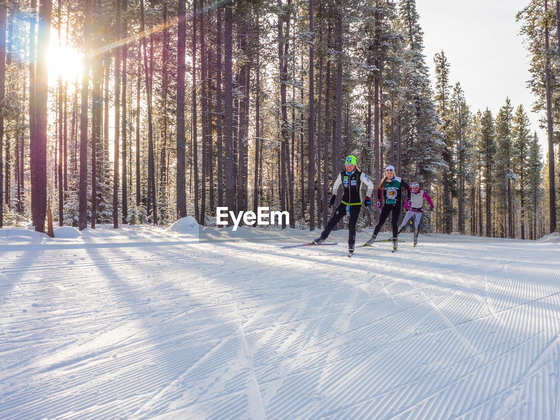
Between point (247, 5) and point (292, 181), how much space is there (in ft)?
49.4

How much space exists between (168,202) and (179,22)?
27.0 metres

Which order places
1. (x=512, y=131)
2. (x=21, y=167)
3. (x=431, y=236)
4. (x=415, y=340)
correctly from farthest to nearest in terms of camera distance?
(x=512, y=131) > (x=21, y=167) > (x=431, y=236) > (x=415, y=340)

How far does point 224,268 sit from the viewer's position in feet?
21.3

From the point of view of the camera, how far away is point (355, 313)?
3.75 meters

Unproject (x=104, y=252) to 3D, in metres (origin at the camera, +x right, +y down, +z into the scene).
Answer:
(-4.16, 1.01, 8.07)

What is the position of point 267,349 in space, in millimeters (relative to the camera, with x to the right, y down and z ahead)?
(-98, 1165, 2743)

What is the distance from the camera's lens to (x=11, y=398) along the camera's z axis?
2042 millimetres

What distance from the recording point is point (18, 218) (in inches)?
933

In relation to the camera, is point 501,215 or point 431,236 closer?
point 431,236

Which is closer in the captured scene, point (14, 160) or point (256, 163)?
point (256, 163)

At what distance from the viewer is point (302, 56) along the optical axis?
75.3 feet

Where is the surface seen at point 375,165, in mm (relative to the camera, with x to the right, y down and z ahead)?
(8058, -3736, 27520)

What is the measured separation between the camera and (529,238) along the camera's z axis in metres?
59.3

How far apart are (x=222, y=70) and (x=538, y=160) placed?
5331cm

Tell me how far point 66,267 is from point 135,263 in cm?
117

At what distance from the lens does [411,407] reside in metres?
1.93

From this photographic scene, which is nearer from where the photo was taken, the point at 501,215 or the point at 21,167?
the point at 21,167

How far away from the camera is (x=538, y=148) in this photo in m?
53.0

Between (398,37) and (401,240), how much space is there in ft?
49.9

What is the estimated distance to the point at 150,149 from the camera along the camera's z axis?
2163 cm

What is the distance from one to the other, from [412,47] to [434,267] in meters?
28.1

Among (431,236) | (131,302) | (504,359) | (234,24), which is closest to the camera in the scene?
(504,359)
